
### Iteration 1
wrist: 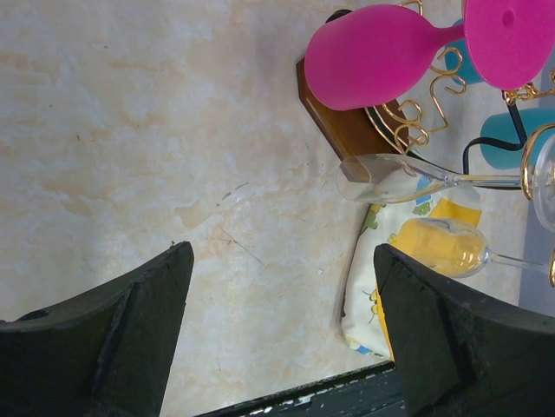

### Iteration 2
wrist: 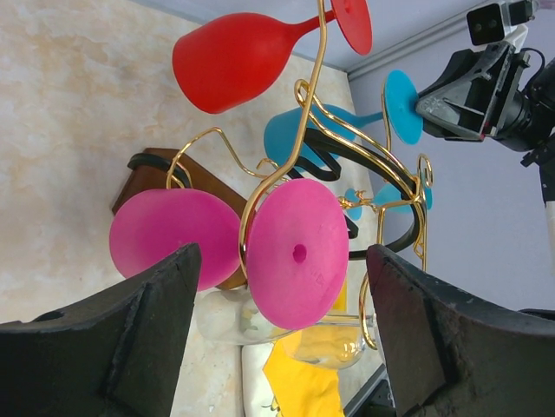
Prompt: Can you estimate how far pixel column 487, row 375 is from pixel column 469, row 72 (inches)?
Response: Around 14.7 in, point to point.

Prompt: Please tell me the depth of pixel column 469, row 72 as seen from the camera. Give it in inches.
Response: It's about 13.8 in away.

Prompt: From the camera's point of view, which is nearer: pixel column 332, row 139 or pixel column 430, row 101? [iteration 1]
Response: pixel column 332, row 139

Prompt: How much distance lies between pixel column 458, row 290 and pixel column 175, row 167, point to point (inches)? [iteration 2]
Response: The distance is about 11.6 in.

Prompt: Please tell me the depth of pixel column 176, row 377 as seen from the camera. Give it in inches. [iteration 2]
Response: Somewhere near 4.6 in.

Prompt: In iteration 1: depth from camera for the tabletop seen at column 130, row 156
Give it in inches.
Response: About 13.6 in.

